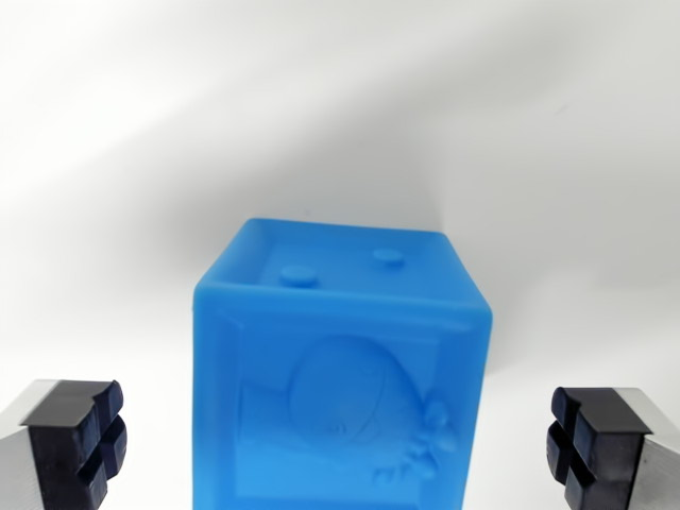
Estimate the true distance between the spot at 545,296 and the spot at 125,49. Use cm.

12.7 cm

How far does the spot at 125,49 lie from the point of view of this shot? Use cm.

13.2 cm

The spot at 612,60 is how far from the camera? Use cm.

13.2 cm

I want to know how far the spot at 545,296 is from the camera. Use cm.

15.0 cm

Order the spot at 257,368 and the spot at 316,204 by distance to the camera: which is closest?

the spot at 257,368

